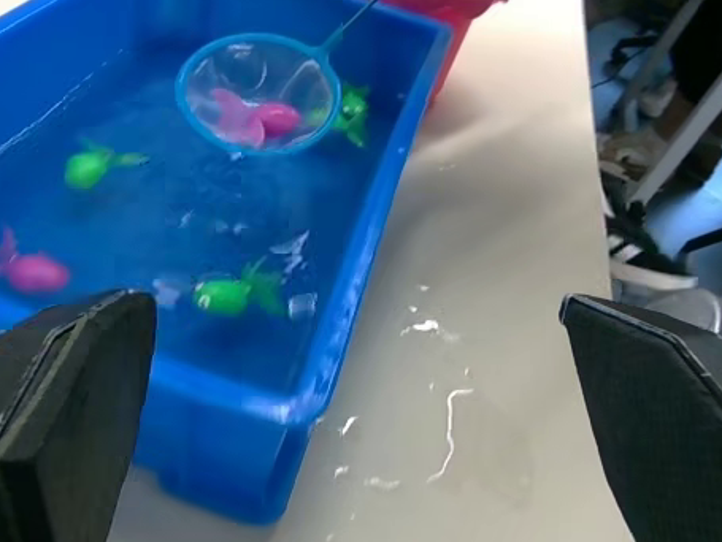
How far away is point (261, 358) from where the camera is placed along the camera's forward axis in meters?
0.26

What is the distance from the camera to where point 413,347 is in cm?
29.8

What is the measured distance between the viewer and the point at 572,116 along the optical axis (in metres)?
0.51

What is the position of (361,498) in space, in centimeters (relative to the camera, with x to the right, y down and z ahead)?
(0.0, 8.9, 24.3)

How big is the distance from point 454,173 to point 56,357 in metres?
0.37

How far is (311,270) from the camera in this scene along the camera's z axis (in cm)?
29.9

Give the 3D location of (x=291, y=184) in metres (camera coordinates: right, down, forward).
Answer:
(-0.039, -0.047, 0.341)

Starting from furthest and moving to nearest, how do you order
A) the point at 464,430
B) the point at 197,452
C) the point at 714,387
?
the point at 464,430 → the point at 197,452 → the point at 714,387

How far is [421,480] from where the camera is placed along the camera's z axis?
10.04 inches

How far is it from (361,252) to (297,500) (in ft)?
0.32

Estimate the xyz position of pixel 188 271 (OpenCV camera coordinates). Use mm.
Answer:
(-78, 0, 277)

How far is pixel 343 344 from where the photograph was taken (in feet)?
0.66

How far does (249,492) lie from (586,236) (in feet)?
0.91

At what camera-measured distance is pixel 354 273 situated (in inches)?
8.85

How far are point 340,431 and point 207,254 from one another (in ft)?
0.33

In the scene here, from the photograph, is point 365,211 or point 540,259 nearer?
point 365,211

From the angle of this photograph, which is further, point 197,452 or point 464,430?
point 464,430

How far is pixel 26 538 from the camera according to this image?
2.32 inches

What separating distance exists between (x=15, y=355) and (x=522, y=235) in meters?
0.35

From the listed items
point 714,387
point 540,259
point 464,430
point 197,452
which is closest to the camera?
point 714,387

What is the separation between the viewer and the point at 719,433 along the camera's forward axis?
0.07m

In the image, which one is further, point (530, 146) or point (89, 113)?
point (530, 146)

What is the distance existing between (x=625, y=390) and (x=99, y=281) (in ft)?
0.76
